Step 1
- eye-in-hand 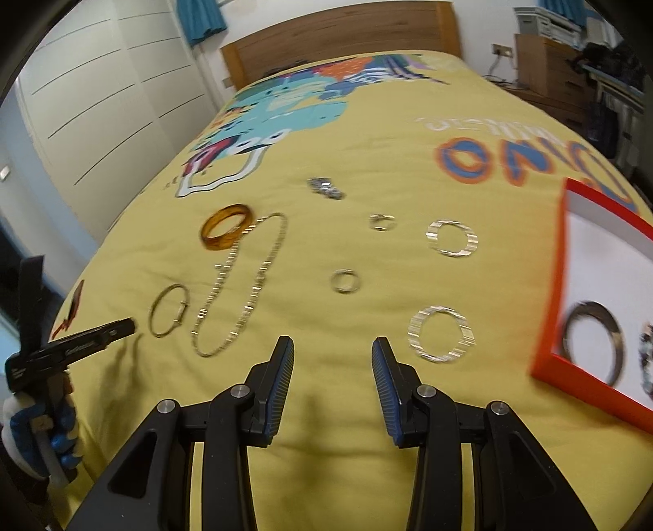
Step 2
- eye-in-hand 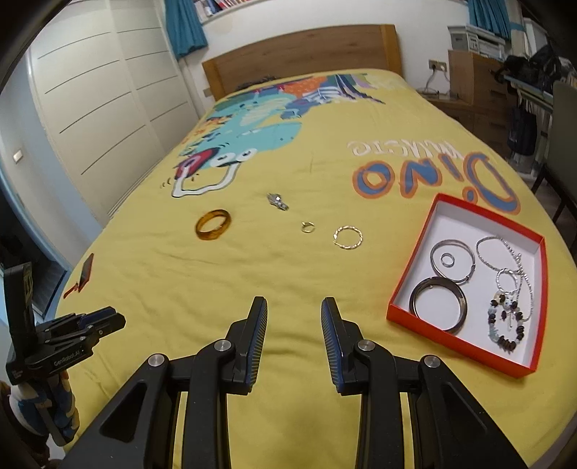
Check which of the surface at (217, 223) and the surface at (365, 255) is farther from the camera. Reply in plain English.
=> That's the surface at (217, 223).
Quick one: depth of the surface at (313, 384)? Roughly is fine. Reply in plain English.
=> Depth: 20 cm.
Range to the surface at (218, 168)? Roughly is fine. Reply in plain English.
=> Approximately 58 cm.
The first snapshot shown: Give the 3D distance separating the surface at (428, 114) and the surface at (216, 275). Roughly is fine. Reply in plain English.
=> Approximately 47 cm.
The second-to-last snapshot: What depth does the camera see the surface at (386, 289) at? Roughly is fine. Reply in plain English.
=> It's roughly 18 cm from the lens.
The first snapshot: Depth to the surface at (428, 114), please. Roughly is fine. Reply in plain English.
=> Approximately 39 cm.
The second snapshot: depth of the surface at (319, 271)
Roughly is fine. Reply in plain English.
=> Roughly 28 cm.
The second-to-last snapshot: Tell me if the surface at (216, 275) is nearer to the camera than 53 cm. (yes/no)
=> Yes.
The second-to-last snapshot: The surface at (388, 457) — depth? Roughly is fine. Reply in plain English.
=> Roughly 12 cm from the viewpoint.
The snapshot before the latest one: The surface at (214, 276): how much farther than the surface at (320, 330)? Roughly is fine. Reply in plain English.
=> by 7 cm
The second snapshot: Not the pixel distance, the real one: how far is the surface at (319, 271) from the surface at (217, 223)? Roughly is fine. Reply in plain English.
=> The distance is about 23 cm.
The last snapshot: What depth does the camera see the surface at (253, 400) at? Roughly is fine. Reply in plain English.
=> Close to 19 cm.
